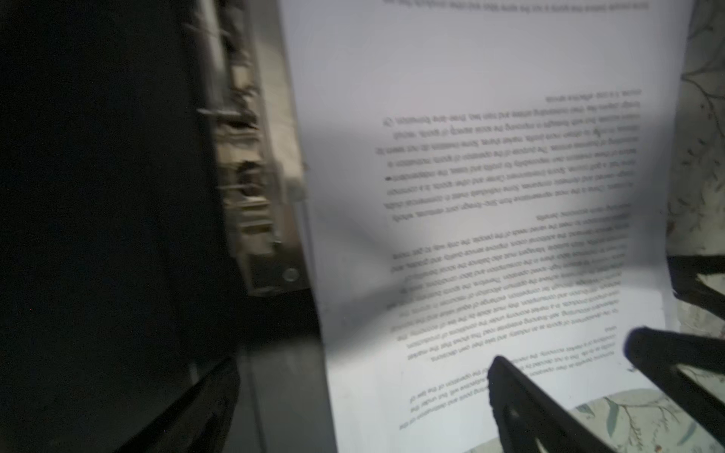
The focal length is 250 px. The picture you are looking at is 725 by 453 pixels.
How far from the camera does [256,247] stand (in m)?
0.11

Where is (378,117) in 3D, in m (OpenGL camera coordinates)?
(0.007, 0.044, -0.109)

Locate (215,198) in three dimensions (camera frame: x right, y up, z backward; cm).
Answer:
(-5.9, 1.0, -10.1)

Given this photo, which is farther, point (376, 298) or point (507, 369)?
point (376, 298)

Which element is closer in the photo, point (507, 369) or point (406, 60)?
point (507, 369)

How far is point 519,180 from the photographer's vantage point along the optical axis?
0.13 m

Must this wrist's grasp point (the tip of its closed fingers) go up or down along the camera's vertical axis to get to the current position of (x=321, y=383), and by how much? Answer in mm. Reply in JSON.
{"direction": "down", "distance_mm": 21}

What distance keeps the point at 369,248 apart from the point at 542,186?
3.85 inches

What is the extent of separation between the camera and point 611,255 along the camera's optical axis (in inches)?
5.99

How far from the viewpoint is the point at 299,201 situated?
0.11m

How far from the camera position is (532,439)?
0.259 ft

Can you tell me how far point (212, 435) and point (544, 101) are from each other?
18.8cm

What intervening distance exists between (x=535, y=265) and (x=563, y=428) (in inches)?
3.73

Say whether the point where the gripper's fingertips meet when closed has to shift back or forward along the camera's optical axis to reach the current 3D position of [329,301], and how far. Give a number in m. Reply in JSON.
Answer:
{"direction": "forward", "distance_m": 0.025}

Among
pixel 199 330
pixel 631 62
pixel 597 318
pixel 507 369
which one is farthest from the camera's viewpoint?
pixel 597 318

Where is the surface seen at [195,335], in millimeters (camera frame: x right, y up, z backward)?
(-71, -43, -107)

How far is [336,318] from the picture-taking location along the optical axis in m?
0.12

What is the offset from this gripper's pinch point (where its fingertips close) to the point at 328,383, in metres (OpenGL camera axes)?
(-0.016, -0.021, -0.031)

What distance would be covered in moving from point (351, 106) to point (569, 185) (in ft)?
0.41

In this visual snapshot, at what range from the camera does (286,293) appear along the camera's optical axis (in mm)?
114

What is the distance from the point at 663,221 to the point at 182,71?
26.6cm

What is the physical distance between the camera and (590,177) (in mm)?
140

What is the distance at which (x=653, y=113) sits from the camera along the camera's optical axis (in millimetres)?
143

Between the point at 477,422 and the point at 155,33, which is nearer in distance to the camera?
the point at 155,33

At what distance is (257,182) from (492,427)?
7.44 inches

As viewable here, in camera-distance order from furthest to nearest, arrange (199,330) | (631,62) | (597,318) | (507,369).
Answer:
(597,318) → (631,62) → (199,330) → (507,369)

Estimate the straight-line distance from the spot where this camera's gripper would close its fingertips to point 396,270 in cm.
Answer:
4.6
